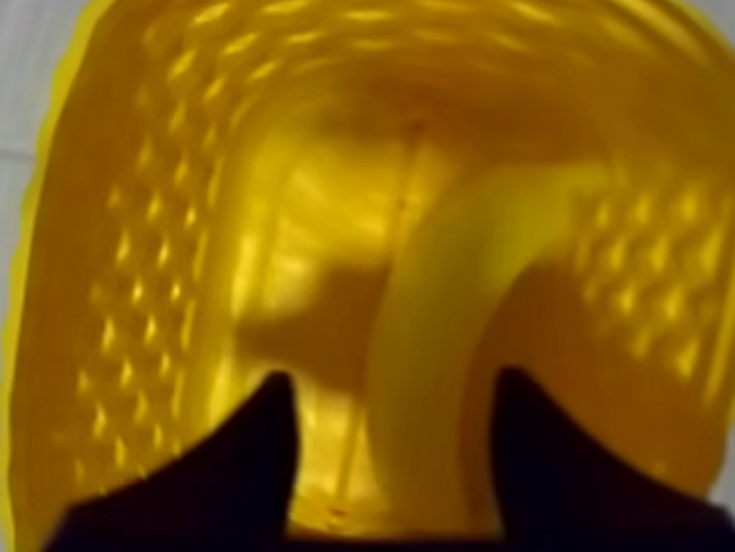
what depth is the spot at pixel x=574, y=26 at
15.2 cm
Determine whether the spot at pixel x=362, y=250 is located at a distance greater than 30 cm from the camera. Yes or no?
no
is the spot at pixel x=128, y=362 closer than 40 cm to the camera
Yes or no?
yes
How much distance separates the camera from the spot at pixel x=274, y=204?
21.8 cm
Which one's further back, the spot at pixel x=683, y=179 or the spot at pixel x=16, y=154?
the spot at pixel x=16, y=154
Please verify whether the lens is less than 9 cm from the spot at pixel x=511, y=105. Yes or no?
no
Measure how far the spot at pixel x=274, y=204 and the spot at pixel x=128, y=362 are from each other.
7.6 cm
